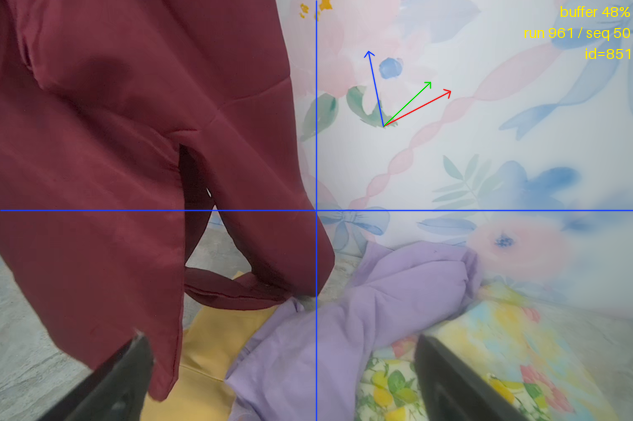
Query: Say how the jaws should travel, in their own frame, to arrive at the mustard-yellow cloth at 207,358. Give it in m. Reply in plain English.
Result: Looks like 0.097 metres left, 0.265 metres down and 0.178 metres forward.
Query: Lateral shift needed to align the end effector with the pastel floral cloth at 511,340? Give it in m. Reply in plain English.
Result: It's 0.295 metres right.
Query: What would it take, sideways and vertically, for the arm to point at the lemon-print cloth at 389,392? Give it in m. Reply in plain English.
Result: About 0.124 metres right and 0.251 metres down.
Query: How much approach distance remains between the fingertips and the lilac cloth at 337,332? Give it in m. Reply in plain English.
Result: 0.172 metres along the approach axis.
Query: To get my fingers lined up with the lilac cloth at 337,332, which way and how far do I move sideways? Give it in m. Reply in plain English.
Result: Best guess: 0.069 metres right.
